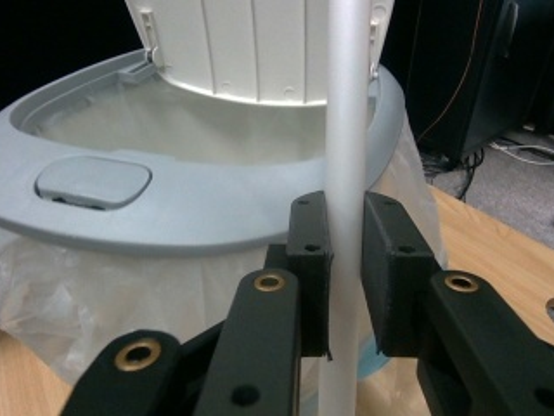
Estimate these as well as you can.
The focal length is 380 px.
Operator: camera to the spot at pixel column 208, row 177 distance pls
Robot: 12.8 centimeters
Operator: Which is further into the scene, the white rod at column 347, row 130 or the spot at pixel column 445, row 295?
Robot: The white rod at column 347, row 130
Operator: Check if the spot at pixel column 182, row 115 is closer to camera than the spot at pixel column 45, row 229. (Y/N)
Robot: N
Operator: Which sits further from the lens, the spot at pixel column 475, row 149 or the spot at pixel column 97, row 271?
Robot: The spot at pixel column 475, row 149
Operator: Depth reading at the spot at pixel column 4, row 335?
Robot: 38.6 centimeters
